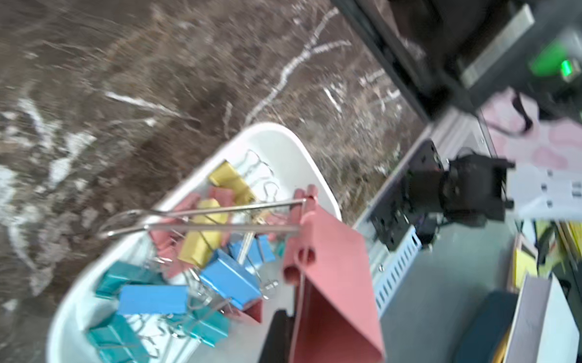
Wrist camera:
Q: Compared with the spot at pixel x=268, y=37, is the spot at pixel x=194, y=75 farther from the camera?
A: nope
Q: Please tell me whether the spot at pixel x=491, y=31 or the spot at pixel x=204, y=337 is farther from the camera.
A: the spot at pixel x=204, y=337
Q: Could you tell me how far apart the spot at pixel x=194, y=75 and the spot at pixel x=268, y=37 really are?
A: 0.105 m
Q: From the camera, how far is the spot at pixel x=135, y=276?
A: 0.281 m
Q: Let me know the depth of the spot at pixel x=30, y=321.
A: 0.256 m
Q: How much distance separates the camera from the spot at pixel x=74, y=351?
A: 0.250 m
